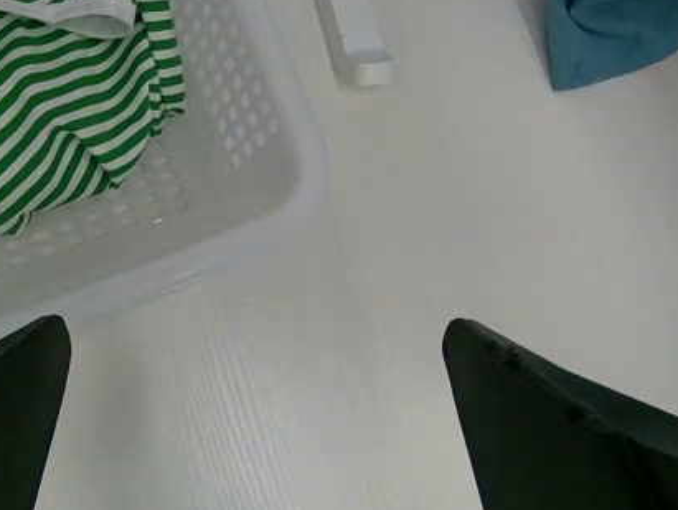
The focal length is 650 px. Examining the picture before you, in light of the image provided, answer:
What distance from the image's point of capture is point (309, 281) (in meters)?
0.397

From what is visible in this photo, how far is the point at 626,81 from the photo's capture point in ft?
1.714

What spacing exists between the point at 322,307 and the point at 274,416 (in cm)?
7.1

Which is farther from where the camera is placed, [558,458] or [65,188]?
[65,188]

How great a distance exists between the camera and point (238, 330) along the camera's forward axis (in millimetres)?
375

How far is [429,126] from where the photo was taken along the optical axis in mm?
450

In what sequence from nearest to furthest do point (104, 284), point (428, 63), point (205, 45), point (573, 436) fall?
point (573, 436) < point (104, 284) < point (205, 45) < point (428, 63)

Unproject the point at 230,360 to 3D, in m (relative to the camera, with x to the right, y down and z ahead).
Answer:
(-0.064, 0.061, 0.370)

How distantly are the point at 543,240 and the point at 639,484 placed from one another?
15.87 inches

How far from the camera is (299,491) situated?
0.371m

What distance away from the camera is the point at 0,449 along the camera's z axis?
0.104 metres

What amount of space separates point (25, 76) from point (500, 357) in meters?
0.258

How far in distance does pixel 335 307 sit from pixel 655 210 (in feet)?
0.886

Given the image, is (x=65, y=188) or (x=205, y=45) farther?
(x=205, y=45)

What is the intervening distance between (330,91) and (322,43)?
1.36 inches

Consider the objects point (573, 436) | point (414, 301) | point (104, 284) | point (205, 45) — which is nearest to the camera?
point (573, 436)

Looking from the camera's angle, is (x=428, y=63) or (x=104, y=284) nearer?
(x=104, y=284)

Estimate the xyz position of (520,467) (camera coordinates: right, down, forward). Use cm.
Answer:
(3.0, 3.6, 11.2)

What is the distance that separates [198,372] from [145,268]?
11.4 cm

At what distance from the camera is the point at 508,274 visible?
0.450 metres

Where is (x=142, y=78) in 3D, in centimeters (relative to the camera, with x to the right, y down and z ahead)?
(-10.1, -9.1, 32.3)

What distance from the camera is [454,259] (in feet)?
1.432

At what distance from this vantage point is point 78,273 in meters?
0.346
